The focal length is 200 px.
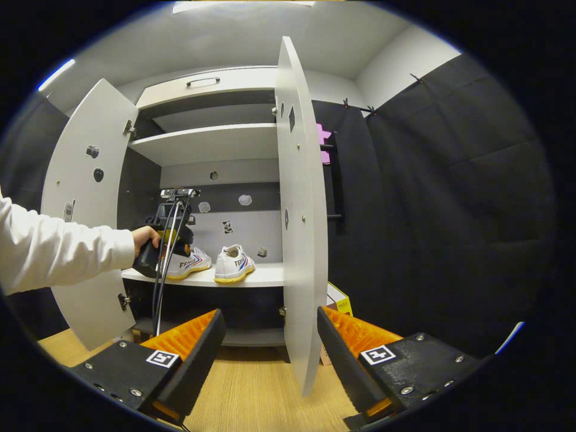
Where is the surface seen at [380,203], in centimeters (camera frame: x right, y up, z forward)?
(50.9, 7.8, 96.2)

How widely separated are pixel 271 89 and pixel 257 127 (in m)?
0.18

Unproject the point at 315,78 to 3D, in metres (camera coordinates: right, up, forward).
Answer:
(0.375, 1.765, 1.631)

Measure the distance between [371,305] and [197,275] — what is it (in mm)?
910

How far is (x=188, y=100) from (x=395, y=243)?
115.2cm

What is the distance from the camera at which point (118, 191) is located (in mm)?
396

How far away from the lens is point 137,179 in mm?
504

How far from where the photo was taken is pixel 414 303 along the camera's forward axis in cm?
69.7

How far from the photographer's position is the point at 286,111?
303 millimetres

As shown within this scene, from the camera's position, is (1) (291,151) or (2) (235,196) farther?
(2) (235,196)

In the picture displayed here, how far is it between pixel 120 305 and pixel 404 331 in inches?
48.17

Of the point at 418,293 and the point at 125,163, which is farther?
the point at 418,293

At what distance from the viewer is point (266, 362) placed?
1.372ft

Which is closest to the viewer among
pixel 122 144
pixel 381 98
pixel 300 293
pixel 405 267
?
pixel 300 293

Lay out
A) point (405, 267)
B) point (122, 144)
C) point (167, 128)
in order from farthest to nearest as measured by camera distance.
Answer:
1. point (405, 267)
2. point (167, 128)
3. point (122, 144)

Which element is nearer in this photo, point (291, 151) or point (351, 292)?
point (291, 151)

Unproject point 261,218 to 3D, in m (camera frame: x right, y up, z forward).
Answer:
(-0.103, -0.009, 0.740)

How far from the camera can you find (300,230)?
0.808ft

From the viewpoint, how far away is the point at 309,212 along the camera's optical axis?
205 millimetres

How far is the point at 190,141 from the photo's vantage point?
0.51 metres

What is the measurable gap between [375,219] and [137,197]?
3.545 feet

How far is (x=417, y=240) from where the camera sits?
0.77 metres

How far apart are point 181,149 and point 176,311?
66.6 centimetres
